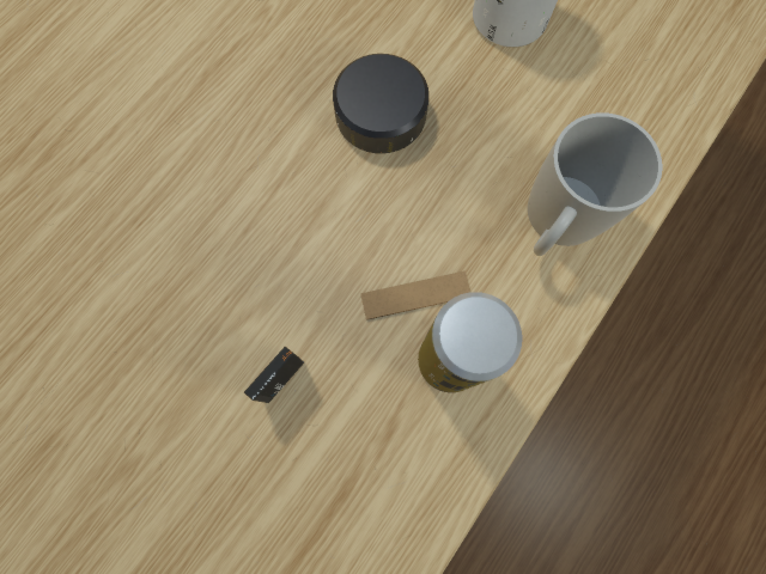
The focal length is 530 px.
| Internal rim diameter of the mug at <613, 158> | 7.2 centimetres |
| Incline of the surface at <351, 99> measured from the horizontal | 0° |
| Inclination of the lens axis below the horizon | 76° |
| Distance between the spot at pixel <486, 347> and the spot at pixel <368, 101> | 25.9 centimetres |
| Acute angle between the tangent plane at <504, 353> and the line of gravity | 89° |
